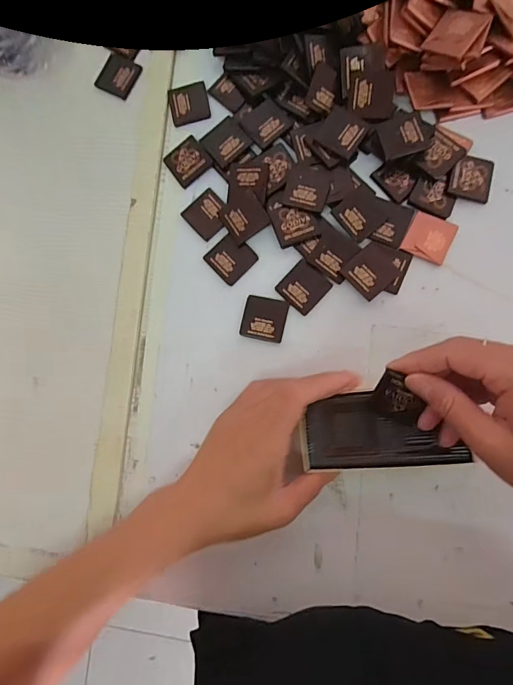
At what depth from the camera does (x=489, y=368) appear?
22.0 centimetres

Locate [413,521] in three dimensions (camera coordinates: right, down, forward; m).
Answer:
(0.117, 0.133, 0.306)

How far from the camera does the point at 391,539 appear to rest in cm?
30.7

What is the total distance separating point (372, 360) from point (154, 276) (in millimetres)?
194

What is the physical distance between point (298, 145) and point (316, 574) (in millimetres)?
338

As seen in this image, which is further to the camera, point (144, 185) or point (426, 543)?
point (144, 185)

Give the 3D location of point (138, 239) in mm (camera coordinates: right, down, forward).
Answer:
(-103, -90, 358)

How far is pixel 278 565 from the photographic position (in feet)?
1.030

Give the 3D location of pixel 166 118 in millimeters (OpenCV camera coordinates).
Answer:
(-80, -199, 366)

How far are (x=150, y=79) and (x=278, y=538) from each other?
406mm

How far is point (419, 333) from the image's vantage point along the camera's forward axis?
318mm

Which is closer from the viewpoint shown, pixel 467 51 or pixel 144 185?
pixel 467 51

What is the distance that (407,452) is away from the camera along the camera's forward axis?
285mm

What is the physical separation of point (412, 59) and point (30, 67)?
0.335 m

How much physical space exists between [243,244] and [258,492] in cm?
19.3

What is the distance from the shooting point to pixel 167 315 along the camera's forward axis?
0.347 metres

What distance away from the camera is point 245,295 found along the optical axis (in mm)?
336

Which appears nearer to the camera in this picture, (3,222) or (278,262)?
(278,262)

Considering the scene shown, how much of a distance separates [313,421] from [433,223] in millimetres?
182

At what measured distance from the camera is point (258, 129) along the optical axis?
34.5cm

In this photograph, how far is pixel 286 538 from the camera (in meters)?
0.315
